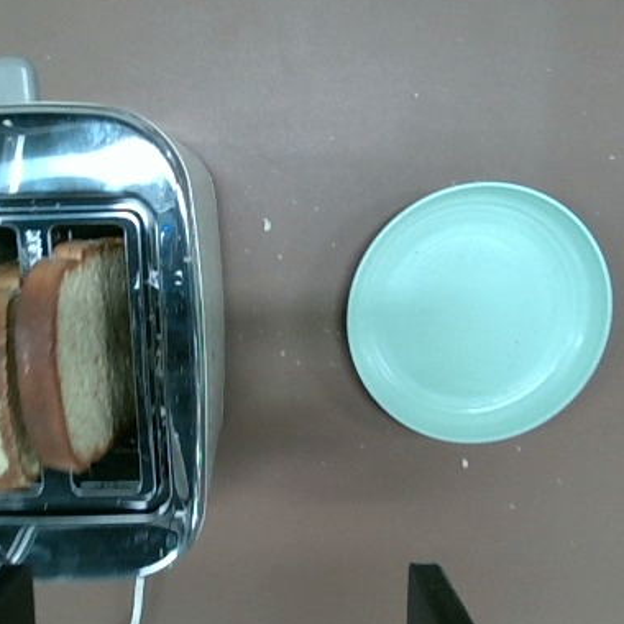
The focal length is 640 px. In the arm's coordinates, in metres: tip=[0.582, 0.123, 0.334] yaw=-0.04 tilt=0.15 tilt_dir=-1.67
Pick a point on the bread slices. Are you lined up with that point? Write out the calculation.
Bread slices: pixel (53, 365)
Spot straight below the gripper: (253, 314)
Offset right in the picture ≈ -0.078 m
Offset up in the picture ≈ 0.026 m (measured in the arm's xy plane; from this camera angle, the point appears below the landing spot)
Picture right, in the arm's axes = (cos(yaw), sin(yaw)) = (cos(-0.04), sin(-0.04)) = (0.999, -0.040)
Picture up, in the arm's axes = (-sin(yaw), cos(yaw)) = (0.040, 0.999)
Move = offset right * picture right + offset up * picture up = -0.078 * (0.999, -0.040) + 0.026 * (0.040, 0.999) = (-0.077, 0.029) m
Goal = tip + move = (0.582, 0.123) + (-0.077, 0.029) = (0.505, 0.152) m
Distance to move = sqrt((-0.077)^2 + 0.029^2) = 0.082 m
Lined up (within 0.02 m)? 0.082 >= 0.02, so no
